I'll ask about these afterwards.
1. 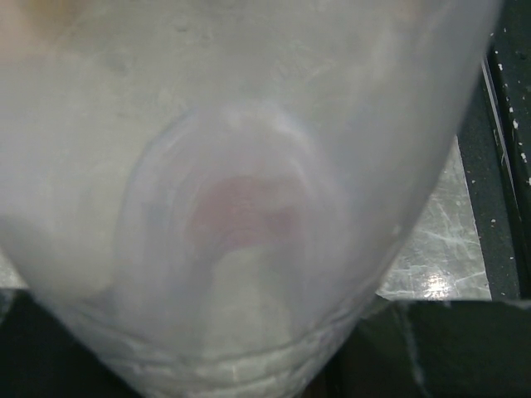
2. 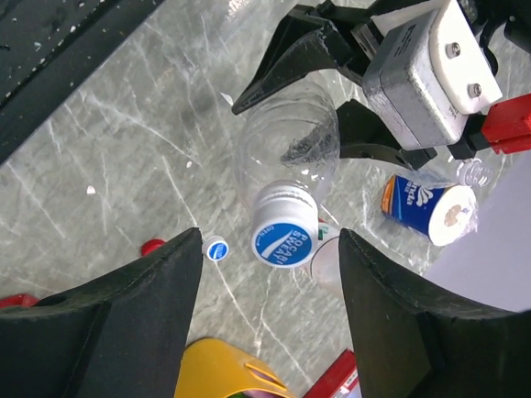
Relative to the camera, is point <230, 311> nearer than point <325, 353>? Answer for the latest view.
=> Yep.
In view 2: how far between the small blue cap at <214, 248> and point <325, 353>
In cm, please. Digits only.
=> 36.8
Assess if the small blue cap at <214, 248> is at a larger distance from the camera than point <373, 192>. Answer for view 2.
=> Nope.
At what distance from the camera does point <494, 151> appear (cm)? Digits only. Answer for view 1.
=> 21.5
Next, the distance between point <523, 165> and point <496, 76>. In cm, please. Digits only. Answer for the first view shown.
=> 6.4
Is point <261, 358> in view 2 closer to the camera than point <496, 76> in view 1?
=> Nope.
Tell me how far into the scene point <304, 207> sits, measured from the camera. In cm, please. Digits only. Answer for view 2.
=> 16.0
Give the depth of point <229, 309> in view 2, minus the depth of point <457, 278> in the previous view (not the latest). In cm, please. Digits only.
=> 32.9
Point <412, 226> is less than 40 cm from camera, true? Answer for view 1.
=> Yep.
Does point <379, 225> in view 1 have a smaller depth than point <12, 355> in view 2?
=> Nope.
